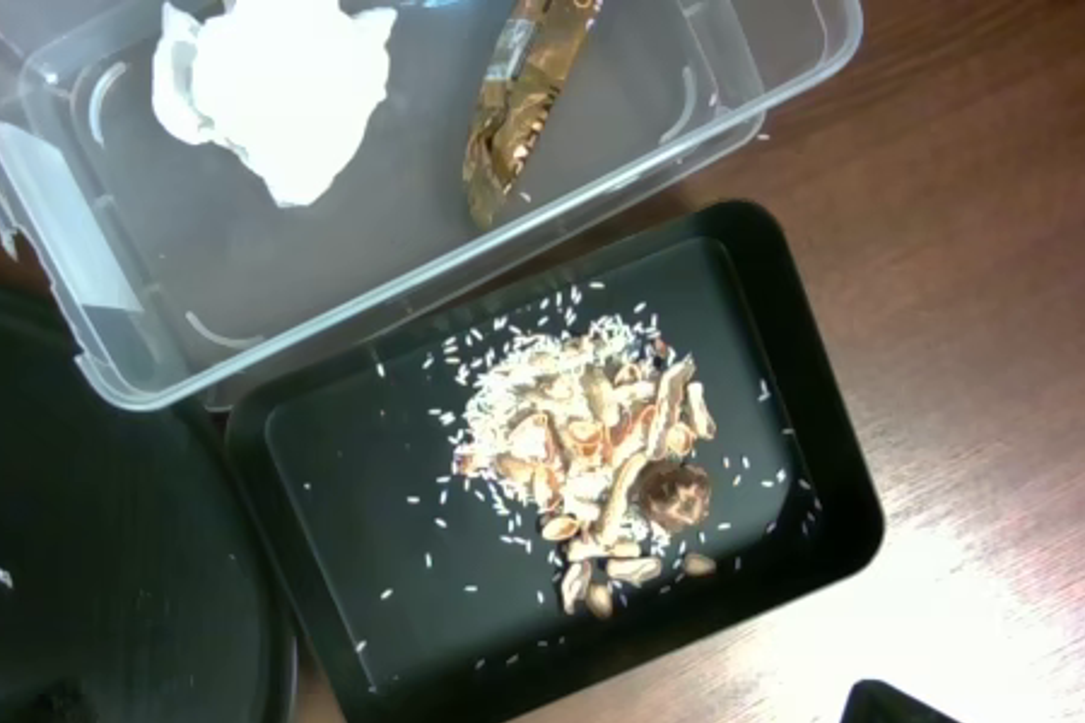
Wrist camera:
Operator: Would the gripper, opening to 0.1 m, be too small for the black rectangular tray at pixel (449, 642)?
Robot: Yes
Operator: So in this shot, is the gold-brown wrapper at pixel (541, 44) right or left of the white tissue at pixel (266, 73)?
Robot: Right
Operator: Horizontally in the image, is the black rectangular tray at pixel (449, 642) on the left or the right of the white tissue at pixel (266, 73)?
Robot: Right
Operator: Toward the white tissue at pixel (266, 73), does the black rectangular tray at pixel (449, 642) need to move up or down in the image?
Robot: Up
